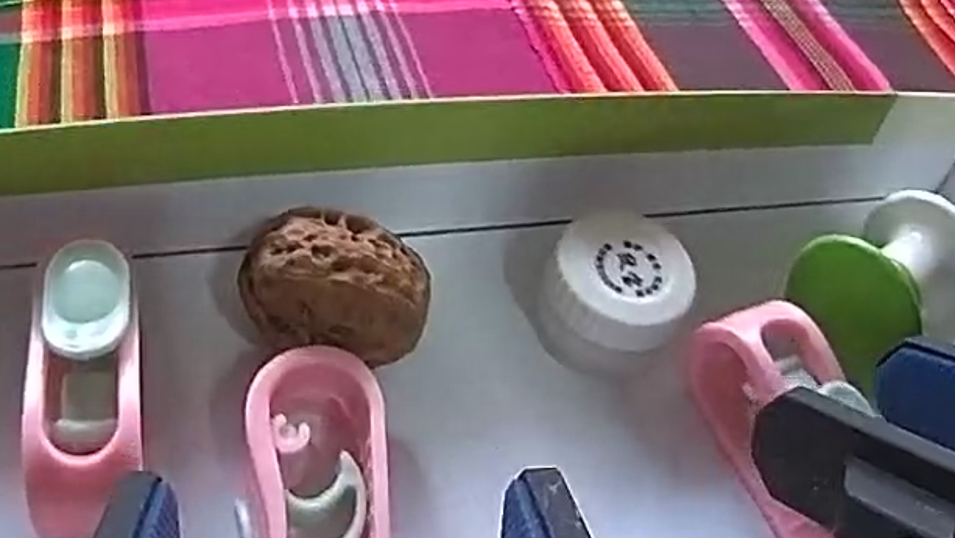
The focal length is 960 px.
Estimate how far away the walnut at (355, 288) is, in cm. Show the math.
Physical size ≈ 3.1 cm
Endpoints: (239, 266), (429, 302)
Apparent size = √((429 - 239)² + (302 - 266)²) = 193 px
Distance = focal length × physical size / apparent size = 960 × 3.1 / 193 = 15.4 cm
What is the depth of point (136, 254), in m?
0.180
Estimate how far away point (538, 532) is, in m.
0.104
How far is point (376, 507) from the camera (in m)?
0.136
